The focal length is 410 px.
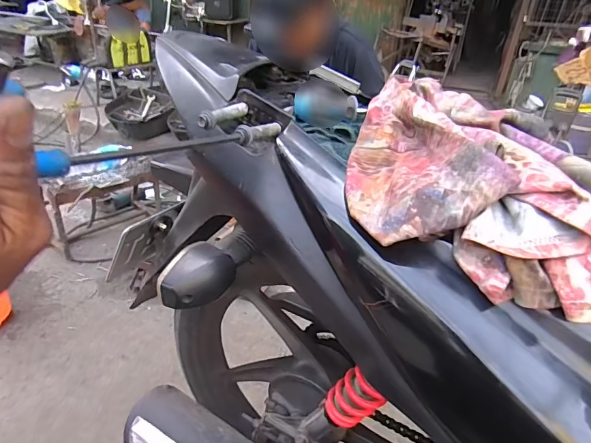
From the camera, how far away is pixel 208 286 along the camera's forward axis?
40.0 centimetres

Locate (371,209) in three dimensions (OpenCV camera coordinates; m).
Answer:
(0.058, -0.009, 0.317)

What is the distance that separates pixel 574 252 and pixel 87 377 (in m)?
1.098

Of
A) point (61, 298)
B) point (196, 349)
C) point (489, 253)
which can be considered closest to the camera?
point (489, 253)

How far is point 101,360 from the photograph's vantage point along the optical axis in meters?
1.070

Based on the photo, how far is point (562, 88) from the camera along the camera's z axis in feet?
6.804

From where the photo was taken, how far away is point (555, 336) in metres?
0.284

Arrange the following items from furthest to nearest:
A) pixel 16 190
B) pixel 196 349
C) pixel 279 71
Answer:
pixel 196 349 → pixel 279 71 → pixel 16 190

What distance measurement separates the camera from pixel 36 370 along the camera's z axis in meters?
1.013

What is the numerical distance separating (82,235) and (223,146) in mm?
1445

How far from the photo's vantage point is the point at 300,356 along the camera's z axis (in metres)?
0.632

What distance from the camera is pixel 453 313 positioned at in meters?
0.293

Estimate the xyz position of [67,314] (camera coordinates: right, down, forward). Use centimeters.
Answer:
(-66.2, 27.0, 119.8)

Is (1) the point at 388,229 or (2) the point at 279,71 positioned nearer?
(1) the point at 388,229

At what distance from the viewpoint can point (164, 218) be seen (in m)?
0.595

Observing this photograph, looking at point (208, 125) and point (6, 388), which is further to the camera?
point (6, 388)

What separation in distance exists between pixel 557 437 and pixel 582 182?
0.566 feet

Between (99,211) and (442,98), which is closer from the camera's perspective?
(442,98)

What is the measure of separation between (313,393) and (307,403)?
0.016 metres

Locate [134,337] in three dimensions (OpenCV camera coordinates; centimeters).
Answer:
(-45.6, 32.9, 116.7)

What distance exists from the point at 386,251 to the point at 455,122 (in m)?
0.146

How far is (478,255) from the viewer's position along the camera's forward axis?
0.291 m

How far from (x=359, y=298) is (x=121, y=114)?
255.6cm
